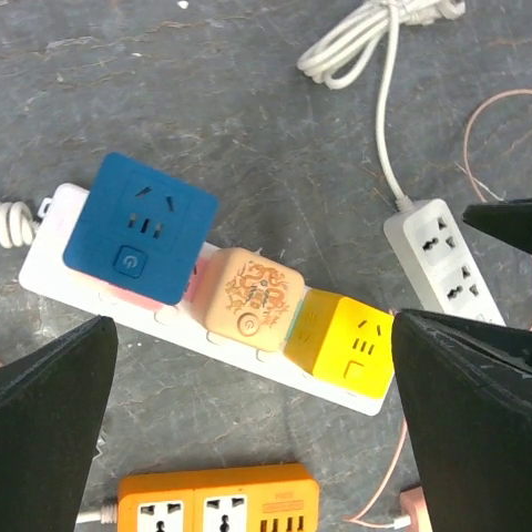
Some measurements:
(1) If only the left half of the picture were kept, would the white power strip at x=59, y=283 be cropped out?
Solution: No
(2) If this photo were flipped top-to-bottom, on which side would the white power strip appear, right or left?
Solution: Left
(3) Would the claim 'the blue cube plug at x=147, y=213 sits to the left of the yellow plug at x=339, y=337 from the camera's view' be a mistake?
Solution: No
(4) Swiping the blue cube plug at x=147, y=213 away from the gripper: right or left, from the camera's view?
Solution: Left
